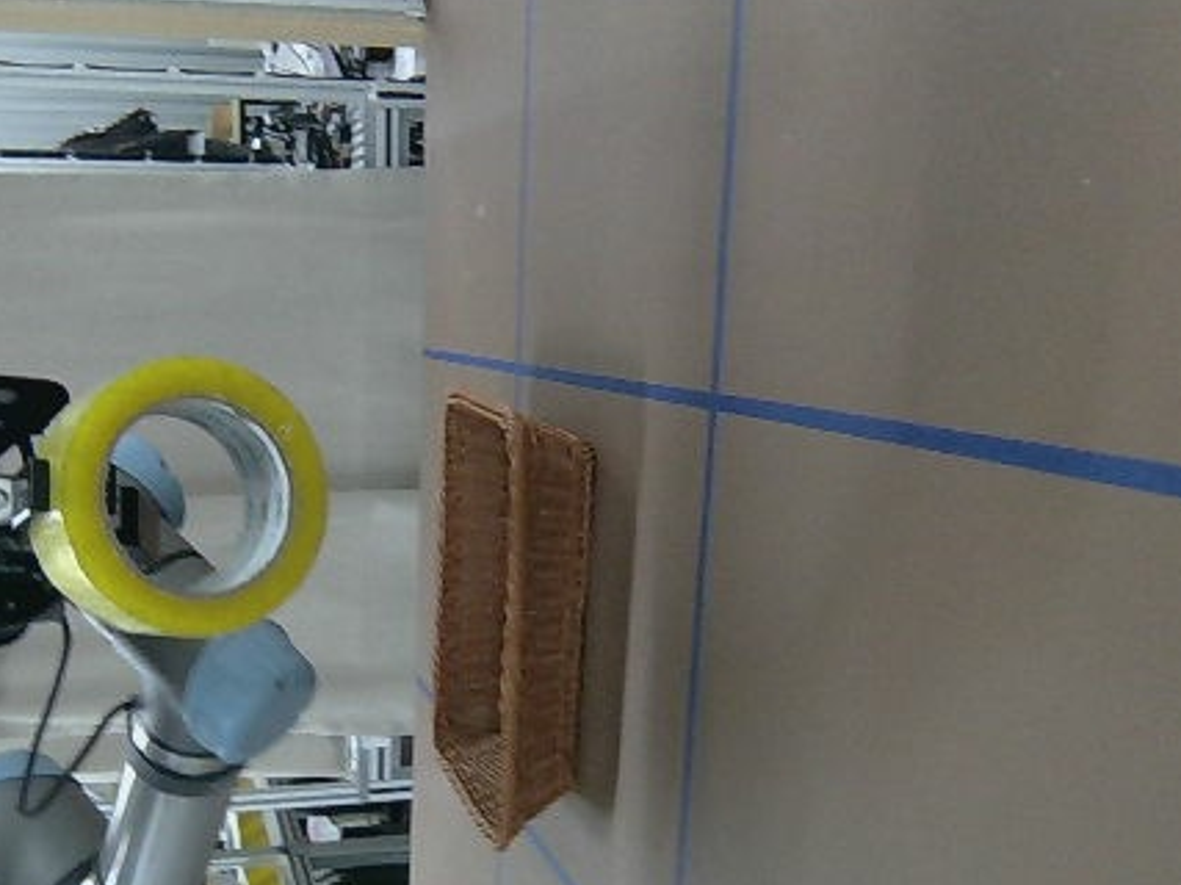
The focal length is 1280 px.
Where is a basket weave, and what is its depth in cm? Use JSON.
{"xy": [515, 518], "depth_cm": 90.9}
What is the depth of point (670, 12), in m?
0.766
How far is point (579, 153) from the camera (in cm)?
93.1
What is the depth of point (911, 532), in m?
0.547
